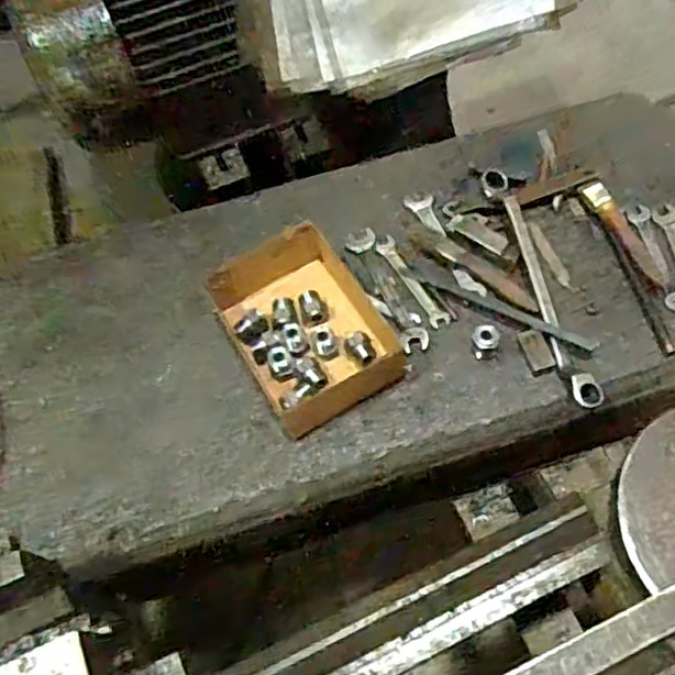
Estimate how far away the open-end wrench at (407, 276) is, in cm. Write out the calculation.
Opposite edges: (380, 241), (445, 324)
Actual span across the view ~ 10.0 cm
Span in pixels = sqrt((445 - 380)**2 + (324 - 241)**2) = 105 px
Focal length ~ 670 px
Distance from the camera = focal length * actual span / span in pixels = 670 * 10.0 / 105 = 63.8 cm
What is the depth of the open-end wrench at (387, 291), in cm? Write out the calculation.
Opposite edges: (355, 233), (420, 351)
Actual span across the view ~ 12.5 cm
Span in pixels = sqrt((420 - 355)**2 + (351 - 233)**2) = 135 px
Distance from the camera = focal length * actual span / span in pixels = 670 * 12.5 / 135 = 62.0 cm
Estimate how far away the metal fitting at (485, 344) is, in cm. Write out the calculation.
Opposite edges: (484, 324), (484, 359)
Actual span across the view ~ 3.1 cm
Span in pixels = 359 - 324 = 35 px
Distance from the camera = focal length * actual span / span in pixels = 670 * 3.1 / 35 = 59.3 cm
